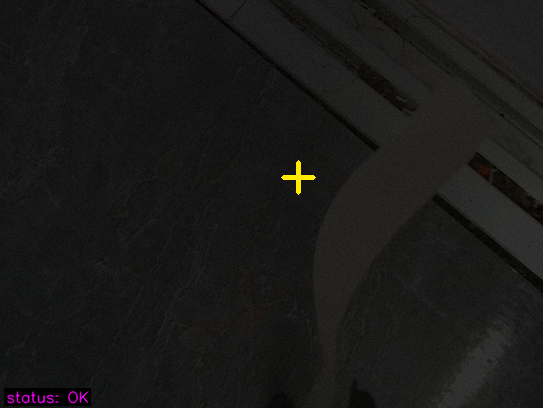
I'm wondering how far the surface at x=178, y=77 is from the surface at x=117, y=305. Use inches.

4.5

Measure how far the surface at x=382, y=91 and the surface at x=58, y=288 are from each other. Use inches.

7.7

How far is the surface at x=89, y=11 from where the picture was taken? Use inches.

9.0

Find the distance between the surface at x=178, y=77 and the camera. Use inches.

8.7

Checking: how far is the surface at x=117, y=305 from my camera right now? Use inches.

9.1

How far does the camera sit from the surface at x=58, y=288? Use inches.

9.3

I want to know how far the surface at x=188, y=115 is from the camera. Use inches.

8.7

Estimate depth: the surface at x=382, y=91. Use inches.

8.6

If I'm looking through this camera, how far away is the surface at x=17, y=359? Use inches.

9.5

